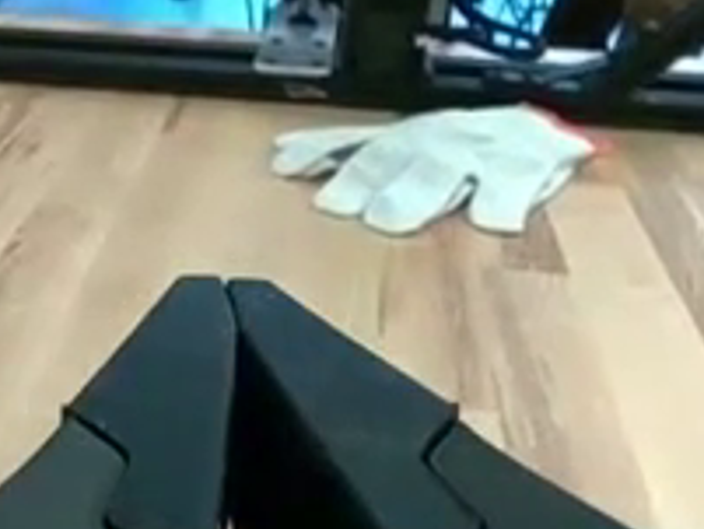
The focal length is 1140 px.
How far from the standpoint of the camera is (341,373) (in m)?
0.085

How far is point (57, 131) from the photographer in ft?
1.772

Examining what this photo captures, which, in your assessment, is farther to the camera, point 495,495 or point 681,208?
point 681,208

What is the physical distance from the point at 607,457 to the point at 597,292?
0.099m

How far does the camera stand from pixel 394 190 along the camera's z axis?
515 millimetres

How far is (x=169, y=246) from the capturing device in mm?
453

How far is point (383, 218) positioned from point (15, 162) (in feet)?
0.553

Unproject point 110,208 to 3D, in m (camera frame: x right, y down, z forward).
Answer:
(-0.103, -0.024, 0.478)

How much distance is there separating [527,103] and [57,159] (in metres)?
0.264

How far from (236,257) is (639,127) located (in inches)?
10.45

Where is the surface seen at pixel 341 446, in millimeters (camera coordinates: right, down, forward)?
(-1, 11, 73)

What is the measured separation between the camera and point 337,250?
0.468 m

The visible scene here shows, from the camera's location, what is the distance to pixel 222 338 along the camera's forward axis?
90 mm

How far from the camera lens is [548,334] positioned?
1.413 feet

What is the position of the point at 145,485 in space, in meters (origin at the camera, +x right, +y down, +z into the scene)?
(-0.012, 0.013, 0.066)

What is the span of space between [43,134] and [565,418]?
28.2cm

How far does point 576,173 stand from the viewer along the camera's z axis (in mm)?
550

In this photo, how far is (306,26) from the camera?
67.9cm

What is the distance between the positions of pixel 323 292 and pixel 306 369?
0.352 m
